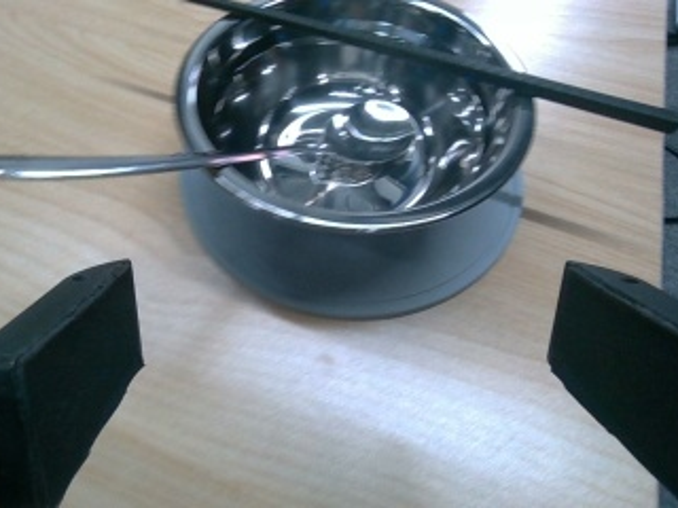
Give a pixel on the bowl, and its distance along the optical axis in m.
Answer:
[363,231], 0.146 m

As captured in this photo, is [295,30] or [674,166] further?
[674,166]

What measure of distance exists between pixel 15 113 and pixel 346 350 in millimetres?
211

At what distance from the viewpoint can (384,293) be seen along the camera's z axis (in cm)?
18.2

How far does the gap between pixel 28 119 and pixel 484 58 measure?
0.223 m

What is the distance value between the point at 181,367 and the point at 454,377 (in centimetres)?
10.1

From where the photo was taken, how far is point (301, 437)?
15.7 cm

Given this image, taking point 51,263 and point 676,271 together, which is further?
point 676,271

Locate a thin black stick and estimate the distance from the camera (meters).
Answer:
(445, 62), 0.180 meters

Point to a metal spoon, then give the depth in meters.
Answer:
[172,161], 0.143 meters

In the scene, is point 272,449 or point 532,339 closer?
point 272,449

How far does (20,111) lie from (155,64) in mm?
75

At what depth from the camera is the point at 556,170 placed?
227 millimetres

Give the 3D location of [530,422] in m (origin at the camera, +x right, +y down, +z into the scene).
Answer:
(0.067, 0.059, 0.166)

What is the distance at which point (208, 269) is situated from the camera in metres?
0.188

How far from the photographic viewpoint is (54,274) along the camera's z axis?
0.182m

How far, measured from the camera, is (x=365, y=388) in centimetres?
16.8

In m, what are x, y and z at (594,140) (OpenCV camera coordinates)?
(0.126, -0.056, 0.238)

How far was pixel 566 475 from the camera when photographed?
0.158 meters

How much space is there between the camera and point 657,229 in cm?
21.2
